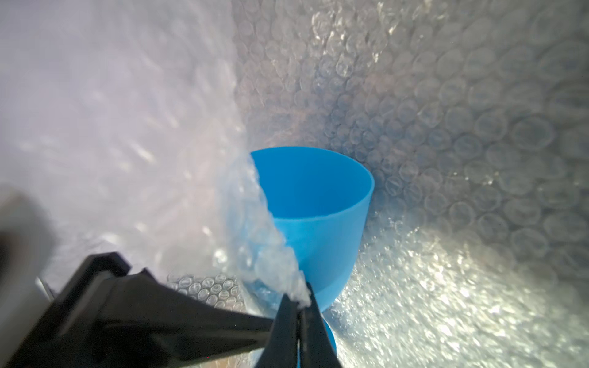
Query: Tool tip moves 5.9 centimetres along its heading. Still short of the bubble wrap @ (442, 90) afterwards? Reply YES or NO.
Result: NO
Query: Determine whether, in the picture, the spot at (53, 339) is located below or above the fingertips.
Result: below
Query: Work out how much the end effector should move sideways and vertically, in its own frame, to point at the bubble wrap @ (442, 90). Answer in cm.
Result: 6.2 centimetres right, 8.0 centimetres up
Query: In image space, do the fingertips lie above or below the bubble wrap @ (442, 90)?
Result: below
